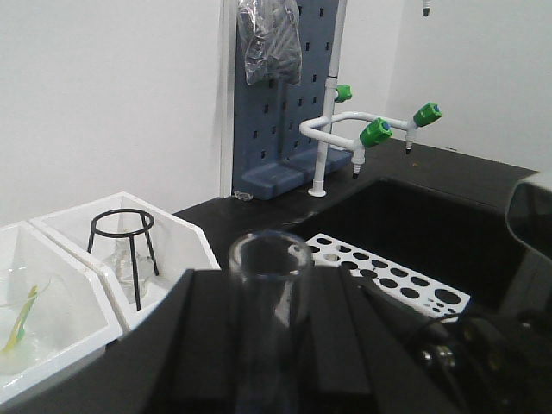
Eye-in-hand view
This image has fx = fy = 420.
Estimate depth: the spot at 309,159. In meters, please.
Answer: 1.129 m
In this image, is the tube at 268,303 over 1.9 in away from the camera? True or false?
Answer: True
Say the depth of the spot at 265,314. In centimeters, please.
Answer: 9.6 cm
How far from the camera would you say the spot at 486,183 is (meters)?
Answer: 1.195 m
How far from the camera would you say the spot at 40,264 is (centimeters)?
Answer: 54.7 cm
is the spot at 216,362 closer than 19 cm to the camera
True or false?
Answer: True
